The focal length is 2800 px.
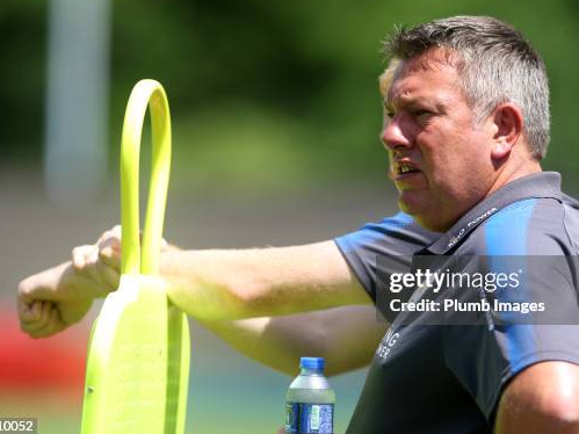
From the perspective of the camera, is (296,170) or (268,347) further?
(296,170)

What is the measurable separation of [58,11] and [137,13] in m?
7.23

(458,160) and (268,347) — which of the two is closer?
(458,160)

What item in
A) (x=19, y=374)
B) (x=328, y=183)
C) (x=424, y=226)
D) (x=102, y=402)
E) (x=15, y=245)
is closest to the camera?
(x=102, y=402)

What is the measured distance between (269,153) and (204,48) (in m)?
4.83

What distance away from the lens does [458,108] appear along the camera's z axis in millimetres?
6957

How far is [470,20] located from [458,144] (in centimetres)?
37

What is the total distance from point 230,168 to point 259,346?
50864 mm

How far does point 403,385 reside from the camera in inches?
264

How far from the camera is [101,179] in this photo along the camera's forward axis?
5222 centimetres

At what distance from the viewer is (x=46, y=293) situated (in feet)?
25.8

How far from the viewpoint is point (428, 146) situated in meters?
7.04

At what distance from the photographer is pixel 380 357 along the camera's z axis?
6928 millimetres

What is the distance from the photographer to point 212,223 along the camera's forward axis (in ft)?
127

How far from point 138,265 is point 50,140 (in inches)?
1906

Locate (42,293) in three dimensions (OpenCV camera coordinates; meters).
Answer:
(-0.70, 0.21, 7.88)

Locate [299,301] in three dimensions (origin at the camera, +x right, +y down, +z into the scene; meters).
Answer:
(0.03, 0.24, 7.88)

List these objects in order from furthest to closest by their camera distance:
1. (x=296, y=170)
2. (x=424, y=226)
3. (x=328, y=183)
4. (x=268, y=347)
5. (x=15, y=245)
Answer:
(x=296, y=170) > (x=328, y=183) > (x=15, y=245) > (x=268, y=347) > (x=424, y=226)

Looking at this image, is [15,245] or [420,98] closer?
[420,98]

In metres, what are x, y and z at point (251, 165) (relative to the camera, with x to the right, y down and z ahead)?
(-0.83, -1.12, 60.48)

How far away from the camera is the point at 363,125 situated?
196ft

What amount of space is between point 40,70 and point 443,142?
56.4 meters

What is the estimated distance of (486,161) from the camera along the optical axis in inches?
277
